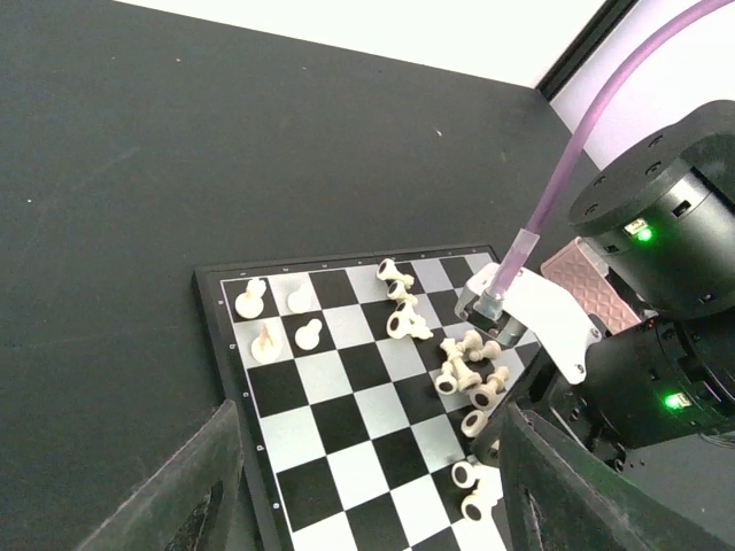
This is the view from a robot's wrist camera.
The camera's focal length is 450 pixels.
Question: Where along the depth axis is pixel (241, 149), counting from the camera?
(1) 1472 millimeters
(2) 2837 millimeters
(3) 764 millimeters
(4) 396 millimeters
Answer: 4

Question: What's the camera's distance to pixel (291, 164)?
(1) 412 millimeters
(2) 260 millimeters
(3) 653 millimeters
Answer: 1

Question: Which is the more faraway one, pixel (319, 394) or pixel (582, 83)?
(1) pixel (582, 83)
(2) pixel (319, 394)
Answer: 1

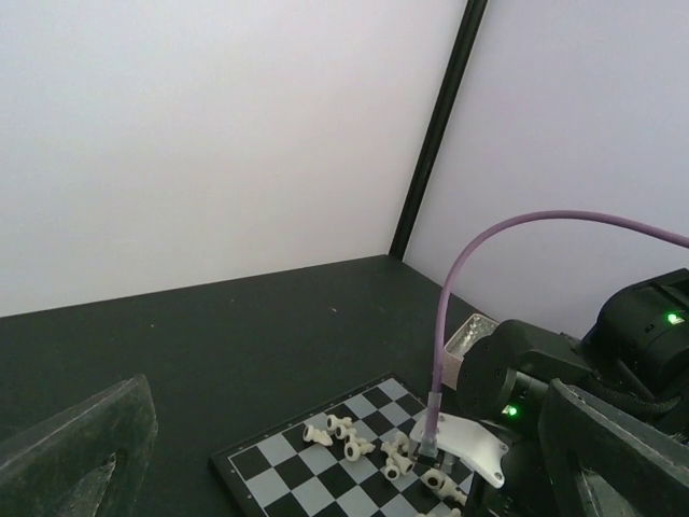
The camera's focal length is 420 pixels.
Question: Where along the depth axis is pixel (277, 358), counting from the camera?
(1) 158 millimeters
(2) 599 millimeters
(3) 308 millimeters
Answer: 2

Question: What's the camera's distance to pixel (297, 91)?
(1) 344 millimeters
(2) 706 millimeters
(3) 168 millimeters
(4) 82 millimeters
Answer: 2

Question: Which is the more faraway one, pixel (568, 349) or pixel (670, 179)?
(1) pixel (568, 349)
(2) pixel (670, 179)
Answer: 2

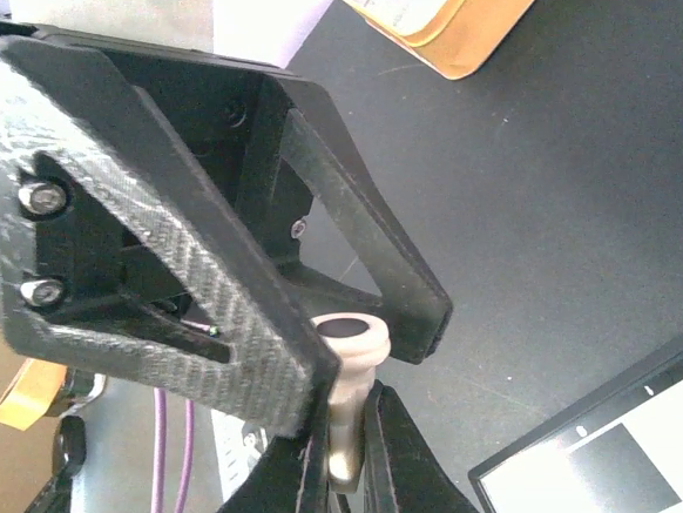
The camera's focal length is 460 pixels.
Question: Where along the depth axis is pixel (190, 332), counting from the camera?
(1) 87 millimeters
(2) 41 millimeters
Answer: 1

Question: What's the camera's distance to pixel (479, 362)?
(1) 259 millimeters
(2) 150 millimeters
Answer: 1

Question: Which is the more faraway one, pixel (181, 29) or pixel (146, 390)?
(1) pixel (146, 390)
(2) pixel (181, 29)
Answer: 1

